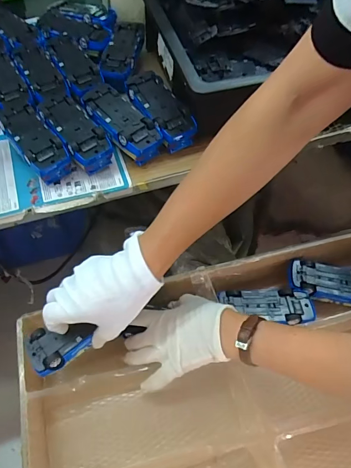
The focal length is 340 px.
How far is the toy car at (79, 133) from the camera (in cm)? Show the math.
Endpoints: (51, 98), (105, 168)
True size: about 12.2 cm
Apparent size = sqrt((105 - 51)^2 + (168 - 98)^2) = 88 px
Distance from the camera = focal length * true size / apparent size = 340 * 12.2 / 88 = 47.1 cm
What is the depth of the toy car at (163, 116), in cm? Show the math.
Endpoints: (136, 74), (190, 146)
True size: about 12.7 cm
Apparent size = sqrt((190 - 136)^2 + (146 - 74)^2) = 90 px
Distance from the camera = focal length * true size / apparent size = 340 * 12.7 / 90 = 48.0 cm
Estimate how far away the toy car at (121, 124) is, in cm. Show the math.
Endpoints: (89, 90), (155, 156)
True size: about 13.1 cm
Apparent size = sqrt((155 - 89)^2 + (156 - 90)^2) = 93 px
Distance from the camera = focal length * true size / apparent size = 340 * 13.1 / 93 = 47.9 cm
